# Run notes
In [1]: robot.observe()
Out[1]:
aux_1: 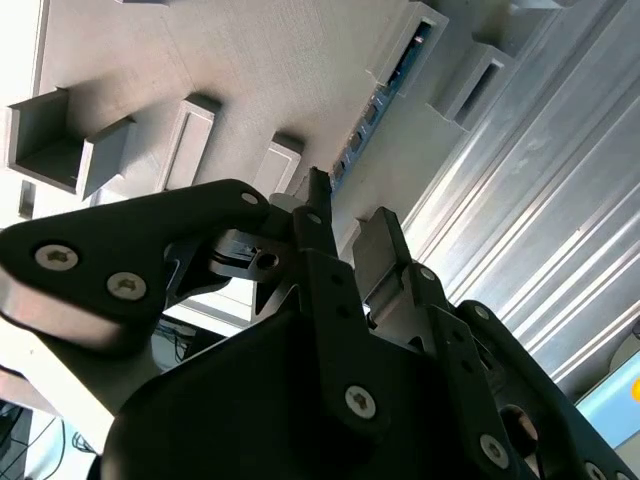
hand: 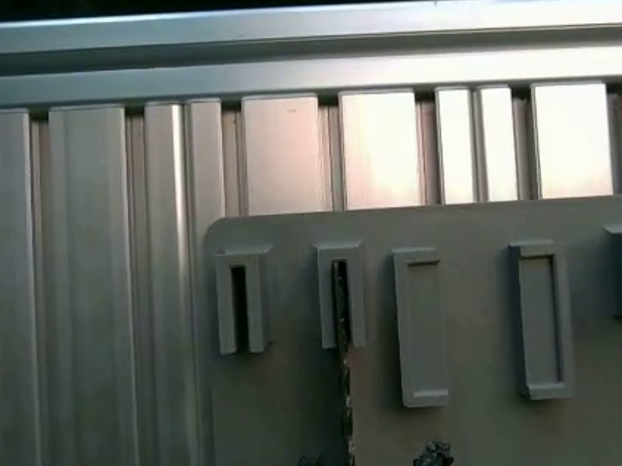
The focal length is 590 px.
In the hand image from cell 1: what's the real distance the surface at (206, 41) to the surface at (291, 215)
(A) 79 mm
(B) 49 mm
(A)
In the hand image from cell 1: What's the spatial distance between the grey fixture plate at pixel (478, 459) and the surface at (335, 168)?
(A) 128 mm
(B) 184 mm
(A)
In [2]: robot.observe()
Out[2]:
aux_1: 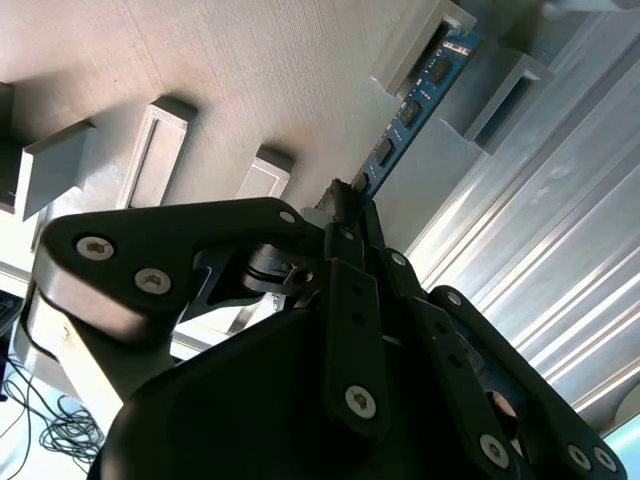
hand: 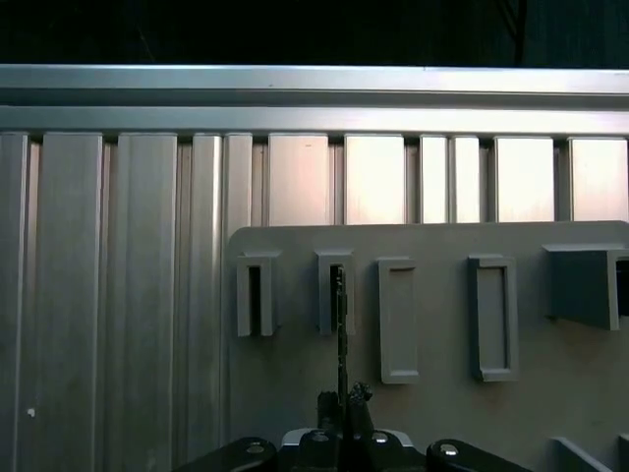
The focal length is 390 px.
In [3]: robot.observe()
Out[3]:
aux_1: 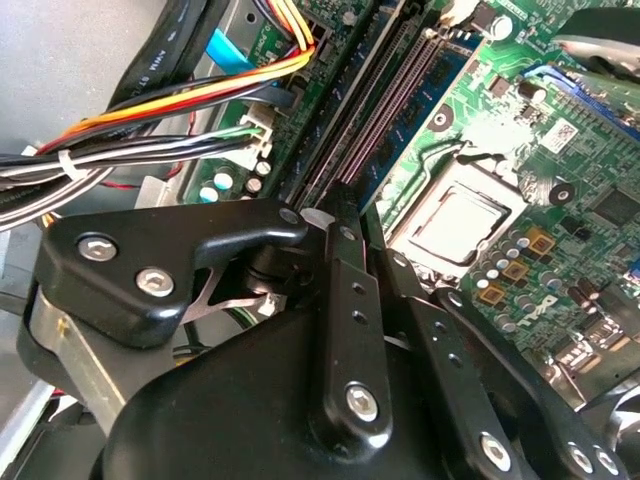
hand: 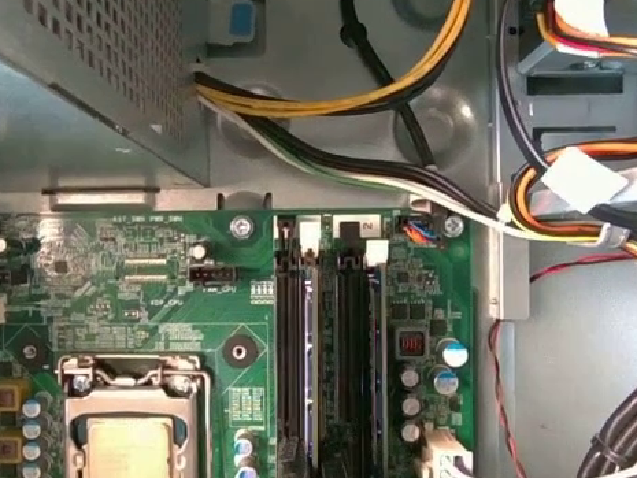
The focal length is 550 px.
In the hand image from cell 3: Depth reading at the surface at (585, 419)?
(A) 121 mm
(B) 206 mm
(B)
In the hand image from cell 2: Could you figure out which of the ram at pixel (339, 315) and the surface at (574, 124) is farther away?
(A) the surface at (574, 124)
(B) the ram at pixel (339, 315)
(A)
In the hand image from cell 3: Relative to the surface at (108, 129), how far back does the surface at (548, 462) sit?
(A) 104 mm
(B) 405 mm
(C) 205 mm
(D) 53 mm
(A)
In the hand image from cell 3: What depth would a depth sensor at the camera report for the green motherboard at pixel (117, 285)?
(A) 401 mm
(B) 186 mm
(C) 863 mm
(B)
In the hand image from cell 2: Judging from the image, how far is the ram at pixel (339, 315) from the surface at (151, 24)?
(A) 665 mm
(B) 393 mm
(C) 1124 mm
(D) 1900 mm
(C)
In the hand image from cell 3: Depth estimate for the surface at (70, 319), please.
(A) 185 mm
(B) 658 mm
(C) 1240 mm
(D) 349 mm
(A)
